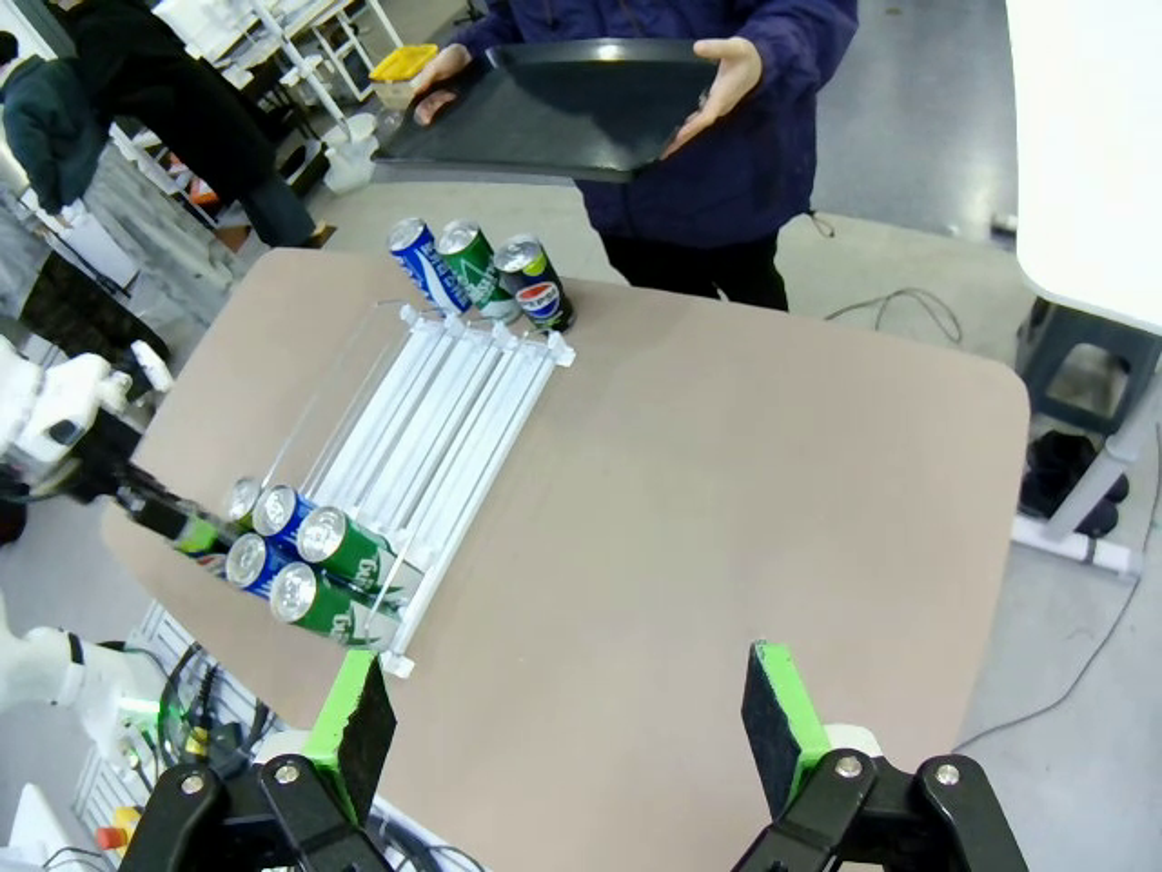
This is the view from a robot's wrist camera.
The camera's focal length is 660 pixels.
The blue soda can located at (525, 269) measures 49 millimeters across.
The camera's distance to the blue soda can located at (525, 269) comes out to 644 millimeters.
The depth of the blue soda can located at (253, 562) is 542 millimeters.
